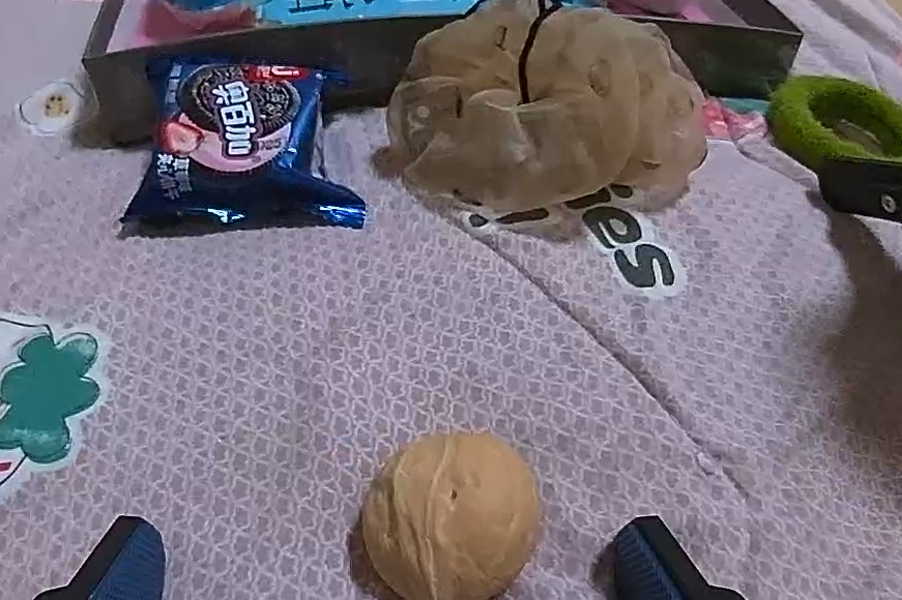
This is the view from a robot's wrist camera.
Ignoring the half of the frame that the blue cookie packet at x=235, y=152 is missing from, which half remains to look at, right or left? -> Left.
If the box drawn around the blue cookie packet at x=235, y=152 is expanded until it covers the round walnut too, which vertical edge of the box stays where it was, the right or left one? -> Left.
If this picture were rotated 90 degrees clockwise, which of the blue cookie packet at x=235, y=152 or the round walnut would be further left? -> The round walnut.
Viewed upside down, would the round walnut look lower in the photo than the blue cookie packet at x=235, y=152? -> No.
